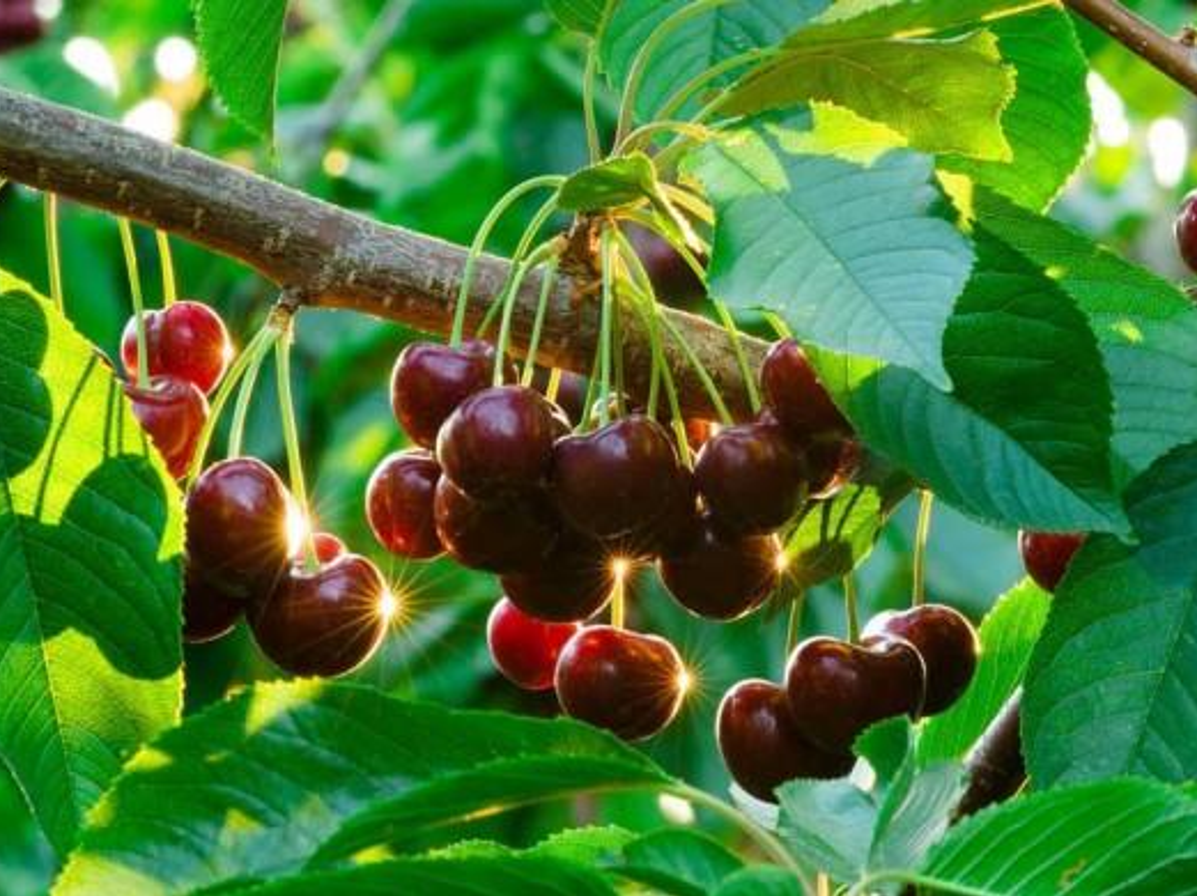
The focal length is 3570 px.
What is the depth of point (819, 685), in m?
0.610
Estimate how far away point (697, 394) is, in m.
0.623
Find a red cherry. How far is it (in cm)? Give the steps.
Location: (322, 619)
Endpoints: (263, 649), (384, 586)
Span in the image = √((384 − 263)² + (649 − 586)²) = 136 px
Physical span ≈ 2.3 cm
Distance from the camera = focal length × physical span ÷ span in the image = 3570 × 2.3 ÷ 136 = 60.4 cm
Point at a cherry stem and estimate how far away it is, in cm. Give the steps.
Location: (136, 302)
Endpoints: (125, 219), (145, 384)
Span in the image = √((145 − 125)² + (384 − 219)²) = 166 px
Physical span ≈ 2.9 cm
Distance from the camera = focal length × physical span ÷ span in the image = 3570 × 2.9 ÷ 166 = 62.4 cm
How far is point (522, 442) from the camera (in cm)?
56.5
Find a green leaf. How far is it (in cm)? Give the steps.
Location: (58, 561)
Endpoints: (26, 286), (72, 842)
Span in the image = √((72 − 26)² + (842 − 286)²) = 558 px
Physical span ≈ 9.0 cm
Distance from the camera = focal length × physical span ÷ span in the image = 3570 × 9.0 ÷ 558 = 57.6 cm
